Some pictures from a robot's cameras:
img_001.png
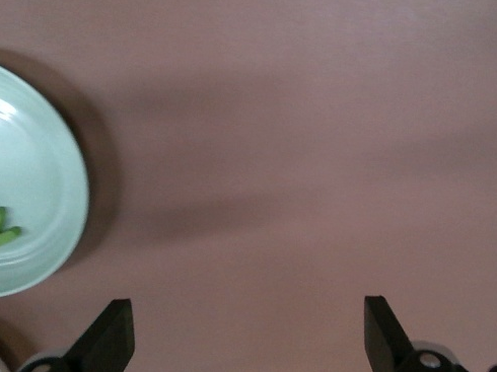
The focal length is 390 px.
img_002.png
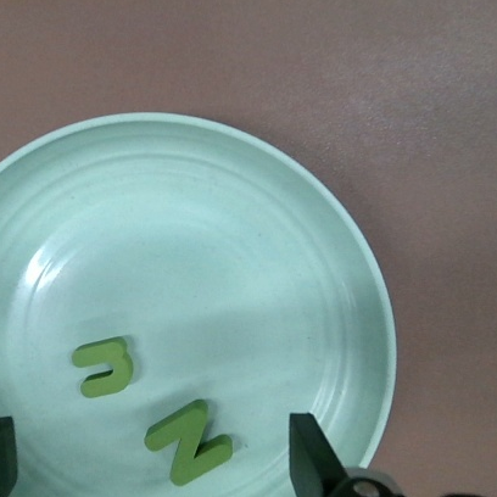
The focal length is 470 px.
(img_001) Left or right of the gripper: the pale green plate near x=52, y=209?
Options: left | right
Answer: left
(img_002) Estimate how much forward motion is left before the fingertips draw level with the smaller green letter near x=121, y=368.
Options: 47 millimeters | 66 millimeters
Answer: 47 millimeters
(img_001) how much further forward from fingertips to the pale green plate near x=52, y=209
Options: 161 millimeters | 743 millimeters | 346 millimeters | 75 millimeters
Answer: 161 millimeters
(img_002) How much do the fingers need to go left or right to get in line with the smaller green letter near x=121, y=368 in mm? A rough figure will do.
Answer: left by 17 millimeters
